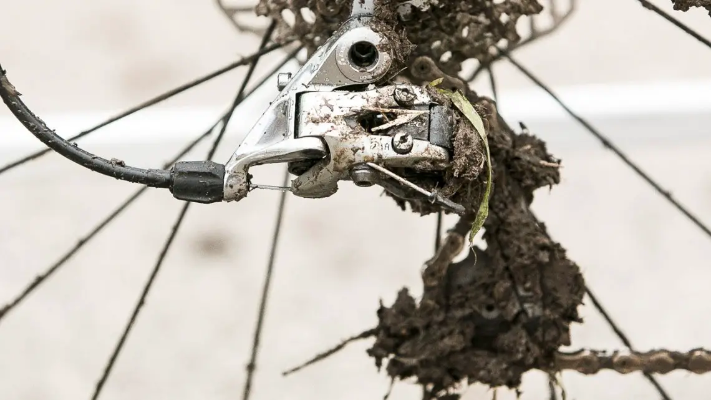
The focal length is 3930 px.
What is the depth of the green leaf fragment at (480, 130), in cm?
122.4
